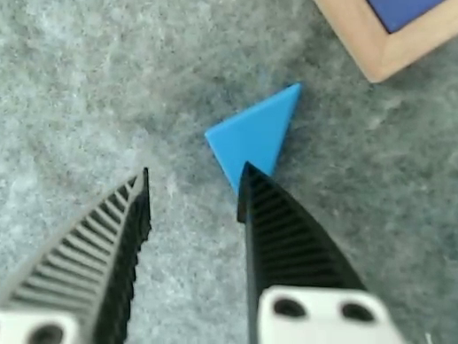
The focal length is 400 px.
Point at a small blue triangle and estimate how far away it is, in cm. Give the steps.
Position in the image: (250, 136)
Edges: (251, 107), (277, 157)
Span in the image = √((277 - 251)² + (157 - 107)²) = 56 px
Physical span ≈ 1.9 cm
Distance from the camera = focal length · physical span / span in the image = 400 · 1.9 / 56 = 13.6 cm
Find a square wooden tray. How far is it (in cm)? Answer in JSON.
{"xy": [382, 53], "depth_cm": 12.1}
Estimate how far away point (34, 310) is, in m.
0.074
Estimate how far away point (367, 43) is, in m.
0.121
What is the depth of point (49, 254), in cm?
9.0
